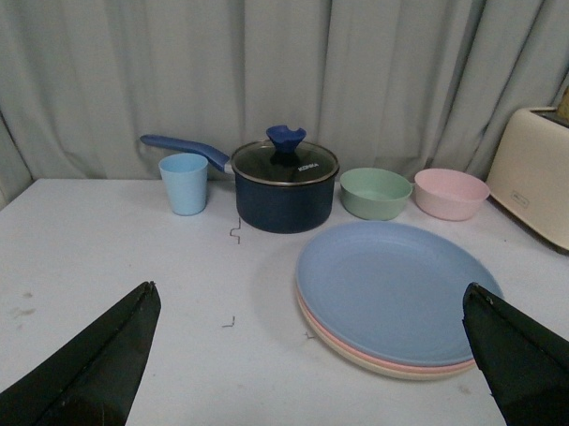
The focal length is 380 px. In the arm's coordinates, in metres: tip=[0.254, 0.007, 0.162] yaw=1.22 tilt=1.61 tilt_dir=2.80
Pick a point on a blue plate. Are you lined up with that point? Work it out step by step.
Blue plate: pixel (384, 285)
Going straight down, the gripper lands: below the picture
Error right in the picture ~ 0.142 m
Error up in the picture ~ 0.282 m
Picture right, in the arm's axes = (cos(yaw), sin(yaw)) = (cos(1.22), sin(1.22)) = (0.344, 0.939)
Picture up, in the arm's axes = (-sin(yaw), cos(yaw)) = (-0.939, 0.344)
Move = error right * picture right + error up * picture up = 0.142 * (0.344, 0.939) + 0.282 * (-0.939, 0.344) = (-0.216, 0.230) m
New position = tip + move = (0.254, 0.007) + (-0.216, 0.230) = (0.038, 0.237) m
Distance to move = sqrt((-0.216)**2 + 0.230**2) = 0.316 m
Lined up (within 0.02 m)? 0.316 >= 0.02, so no
